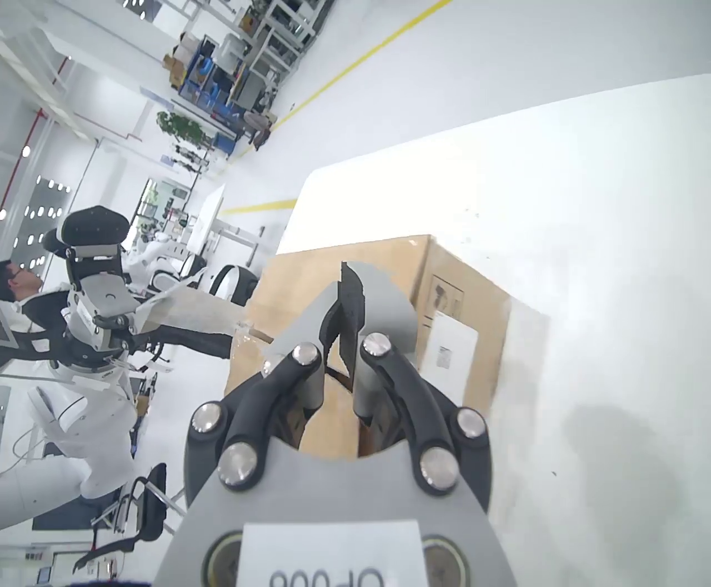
How much more distant than the surface at (492,23) is the surface at (72,159)?
Options: 2.242 m | 0.555 m | 4.507 m | 1.115 m
Answer: 4.507 m
What's the distance from my viewpoint to the surface at (305,79)?
Options: 5.502 m | 3.540 m | 2.277 m | 1.465 m
Answer: 3.540 m
Estimate the distance between the camera and the surface at (436,302).
Options: 0.026 m | 0.201 m | 0.102 m | 0.052 m
Answer: 0.201 m
What's the straight distance from the surface at (72,159) over to the box at (390,257)?
Options: 1.871 m | 4.089 m | 0.856 m | 8.936 m
Answer: 8.936 m
So how far away from us is the box at (390,257) in this picture?
Options: 0.220 m | 0.142 m | 0.092 m
Answer: 0.220 m
The surface at (520,132) is less than 0.13 m from camera, true?
Options: Yes | No
Answer: No
What is the distance between the camera and the surface at (599,380)?
Options: 0.311 m | 0.211 m
Answer: 0.211 m
Next, the distance between the surface at (436,302) and the surface at (305,79).
Options: 17.478 m | 8.762 m | 34.864 m | 4.393 m
Answer: 4.393 m
